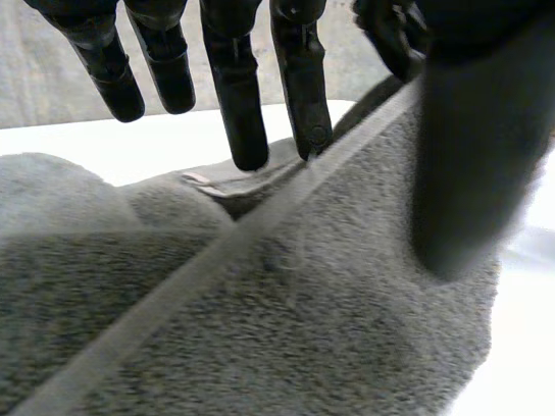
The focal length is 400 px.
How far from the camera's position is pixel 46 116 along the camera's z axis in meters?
0.638

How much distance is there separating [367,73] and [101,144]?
0.727m

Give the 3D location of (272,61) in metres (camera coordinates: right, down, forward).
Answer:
(-0.008, -0.306, 0.849)

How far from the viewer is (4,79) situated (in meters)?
0.594

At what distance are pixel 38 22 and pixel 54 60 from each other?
2.02 inches

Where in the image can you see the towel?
(275, 333)

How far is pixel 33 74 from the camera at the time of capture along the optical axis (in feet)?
2.012

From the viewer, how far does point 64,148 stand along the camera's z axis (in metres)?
0.521

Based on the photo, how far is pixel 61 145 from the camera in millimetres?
536

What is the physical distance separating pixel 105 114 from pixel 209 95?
196 mm

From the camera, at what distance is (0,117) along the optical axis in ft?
1.986

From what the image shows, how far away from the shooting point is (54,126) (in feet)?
2.062

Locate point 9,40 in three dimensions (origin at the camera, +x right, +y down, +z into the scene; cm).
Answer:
(-37.4, -23.5, 58.5)

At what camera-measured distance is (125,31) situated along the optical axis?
2.185 ft

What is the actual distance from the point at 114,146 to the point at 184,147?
0.089 meters
